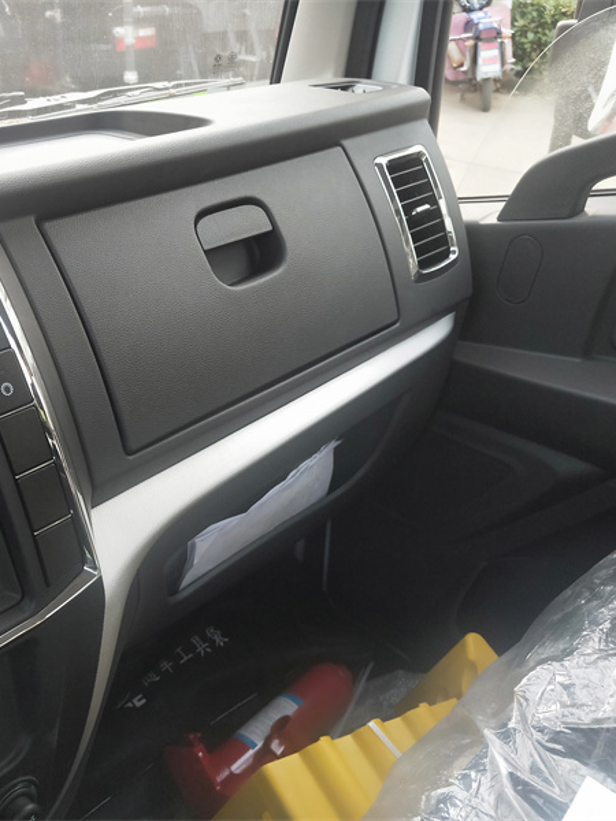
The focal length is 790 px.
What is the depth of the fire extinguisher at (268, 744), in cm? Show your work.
Opposite edges: (177, 788), (353, 683)
Actual span ≈ 27.6 cm
Span in the image = √((353 - 177)² + (788 - 683)²) = 205 px
Distance from the camera = focal length × actual span / span in the image = 790 × 27.6 / 205 = 106.4 cm
